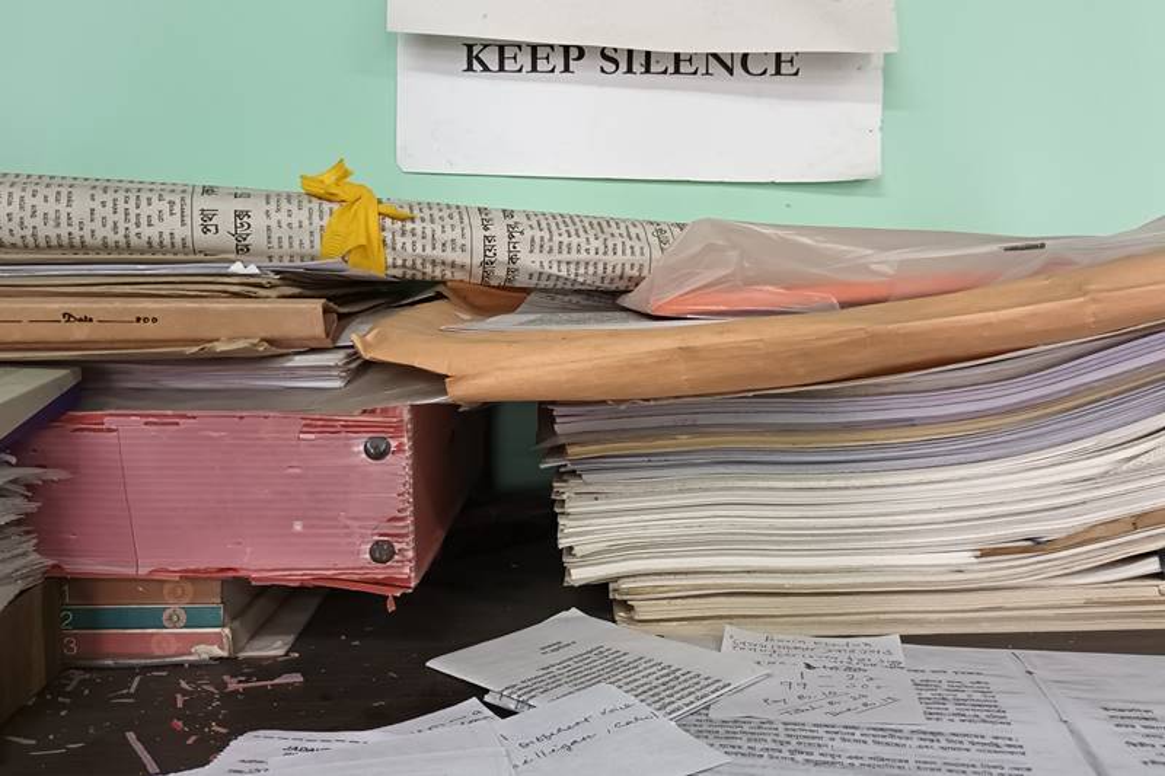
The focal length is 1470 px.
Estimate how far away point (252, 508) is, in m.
0.834
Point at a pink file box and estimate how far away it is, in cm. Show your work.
Position in the image: (254, 491)
Edge pixels: (40, 495), (468, 491)
Apparent span = √((468 − 40)² + (495 − 491)²) = 428 px
Physical span ≈ 24.2 cm
Distance = focal length × physical span ÷ apparent span = 1470 × 24.2 ÷ 428 = 83.1 cm
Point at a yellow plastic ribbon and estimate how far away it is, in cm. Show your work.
Position in the image: (353, 219)
Edge pixels: (326, 169), (383, 274)
Apparent span = √((383 − 326)² + (274 − 169)²) = 119 px
Physical span ≈ 7.2 cm
Distance = focal length × physical span ÷ apparent span = 1470 × 7.2 ÷ 119 = 88.9 cm
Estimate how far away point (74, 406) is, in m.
0.836
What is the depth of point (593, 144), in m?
1.121
